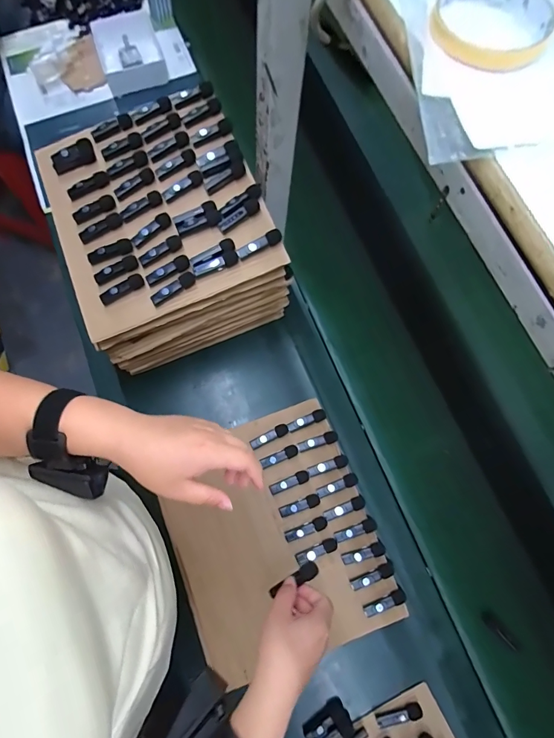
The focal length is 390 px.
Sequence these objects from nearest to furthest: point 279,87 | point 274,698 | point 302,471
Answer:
point 274,698 < point 279,87 < point 302,471

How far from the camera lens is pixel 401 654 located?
55.9cm

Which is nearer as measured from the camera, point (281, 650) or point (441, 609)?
point (281, 650)

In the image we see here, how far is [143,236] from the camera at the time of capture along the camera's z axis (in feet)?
1.836

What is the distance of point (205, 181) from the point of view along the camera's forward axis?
579mm

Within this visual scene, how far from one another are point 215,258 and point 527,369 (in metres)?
0.573

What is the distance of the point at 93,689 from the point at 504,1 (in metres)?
0.545

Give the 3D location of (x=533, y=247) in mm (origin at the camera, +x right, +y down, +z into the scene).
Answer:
(153, -71, 243)

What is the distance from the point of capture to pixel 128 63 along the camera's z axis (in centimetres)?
85.3

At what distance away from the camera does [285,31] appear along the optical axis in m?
0.403

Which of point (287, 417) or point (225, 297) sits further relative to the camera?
point (287, 417)

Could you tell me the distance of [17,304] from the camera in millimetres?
1507

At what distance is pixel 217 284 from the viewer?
54.2cm

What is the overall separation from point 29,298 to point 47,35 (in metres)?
0.882

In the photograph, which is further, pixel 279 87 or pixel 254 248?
pixel 254 248

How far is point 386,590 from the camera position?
552 mm

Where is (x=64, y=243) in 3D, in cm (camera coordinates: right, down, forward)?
(-31.0, -18.1, 56.8)

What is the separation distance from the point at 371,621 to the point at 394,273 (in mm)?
568

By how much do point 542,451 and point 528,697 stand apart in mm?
377

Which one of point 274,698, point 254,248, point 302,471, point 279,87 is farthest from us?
point 302,471

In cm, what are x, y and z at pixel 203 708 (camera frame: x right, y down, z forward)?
(-6.9, 31.7, 33.8)

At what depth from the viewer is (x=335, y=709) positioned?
0.524m

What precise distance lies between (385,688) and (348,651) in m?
0.076
